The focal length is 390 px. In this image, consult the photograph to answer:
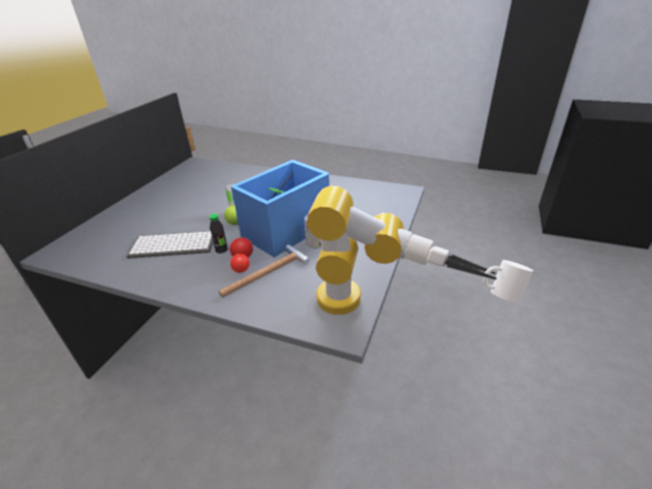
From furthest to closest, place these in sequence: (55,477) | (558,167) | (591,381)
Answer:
(558,167) > (591,381) > (55,477)

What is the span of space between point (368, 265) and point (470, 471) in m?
0.856

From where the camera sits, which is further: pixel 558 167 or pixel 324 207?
pixel 558 167

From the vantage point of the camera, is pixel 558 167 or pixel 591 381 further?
pixel 558 167

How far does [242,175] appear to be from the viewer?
196.3 centimetres

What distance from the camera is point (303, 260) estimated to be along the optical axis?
1331 millimetres

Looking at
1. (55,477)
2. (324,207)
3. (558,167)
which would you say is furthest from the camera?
(558,167)

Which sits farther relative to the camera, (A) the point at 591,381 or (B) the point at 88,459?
(A) the point at 591,381

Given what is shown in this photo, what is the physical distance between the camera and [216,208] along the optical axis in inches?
66.74

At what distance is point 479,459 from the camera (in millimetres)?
1445

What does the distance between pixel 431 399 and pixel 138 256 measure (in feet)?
4.339

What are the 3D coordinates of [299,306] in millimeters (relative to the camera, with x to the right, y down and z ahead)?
(-83, 188, 1177)

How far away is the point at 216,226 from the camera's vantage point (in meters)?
1.355

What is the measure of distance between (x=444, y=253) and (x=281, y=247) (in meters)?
0.600

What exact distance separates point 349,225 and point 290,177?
627 mm

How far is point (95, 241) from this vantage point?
1510 mm

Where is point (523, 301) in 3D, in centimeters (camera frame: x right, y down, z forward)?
(108.5, 31.1, 211.9)

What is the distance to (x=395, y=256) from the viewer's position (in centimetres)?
107.5

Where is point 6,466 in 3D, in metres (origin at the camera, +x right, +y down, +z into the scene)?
(-1.236, 0.858, 1.490)

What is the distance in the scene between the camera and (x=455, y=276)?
230.7 centimetres

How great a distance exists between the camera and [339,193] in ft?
3.307

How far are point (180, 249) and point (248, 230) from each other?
0.255 metres

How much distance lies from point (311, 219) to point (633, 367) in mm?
1743
